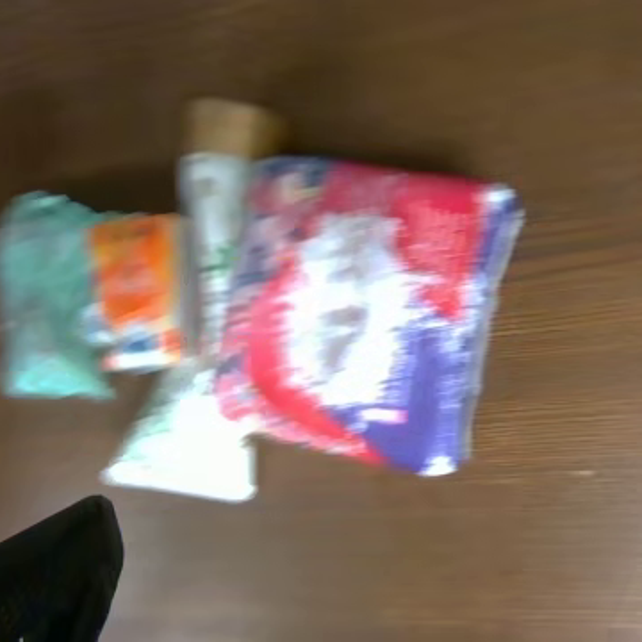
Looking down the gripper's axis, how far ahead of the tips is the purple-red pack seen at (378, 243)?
about 17.1 cm
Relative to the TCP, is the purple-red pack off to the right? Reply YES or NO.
NO
